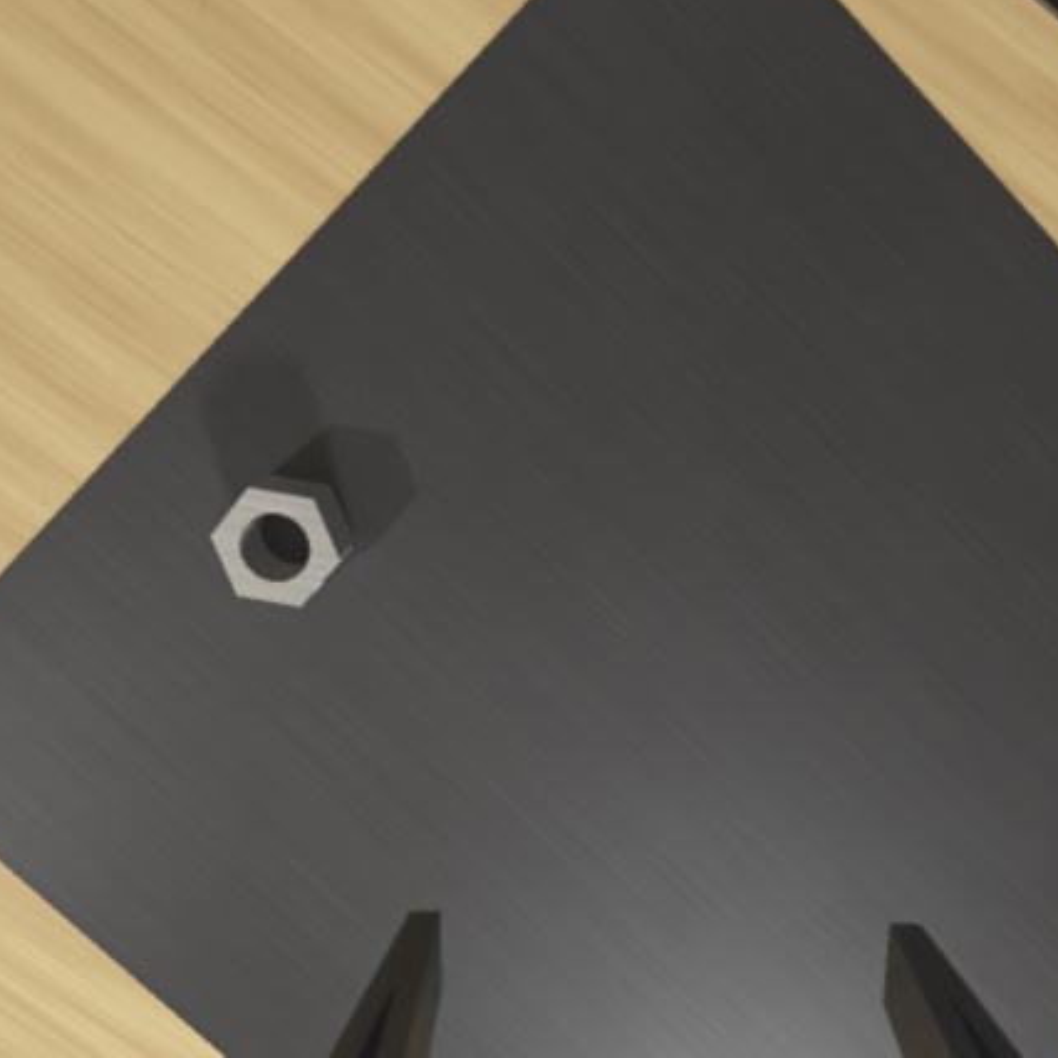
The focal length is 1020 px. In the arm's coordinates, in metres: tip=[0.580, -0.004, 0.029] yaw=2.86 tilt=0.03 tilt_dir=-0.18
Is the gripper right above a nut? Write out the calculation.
Nut: at (253, 553)
Where the gripper would land: (647, 624)
Error right in the picture ~ -0.092 m
Error up in the picture ~ 0.017 m
Picture right, in the arm's axes = (cos(yaw), sin(yaw)) = (cos(2.86), sin(2.86)) = (-0.961, 0.278)
Picture up, in the arm's axes = (-sin(yaw), cos(yaw)) = (-0.278, -0.961)
Move = error right * picture right + error up * picture up = -0.092 * (-0.961, 0.278) + 0.017 * (-0.278, -0.961) = (0.084, -0.042) m
Target = tip + move = (0.580, -0.004) + (0.084, -0.042) = (0.664, -0.046) m
Distance to move = sqrt(0.084**2 + (-0.042)**2) = 0.094 m
Lined up (within 0.02 m)? 0.094 >= 0.02, so no
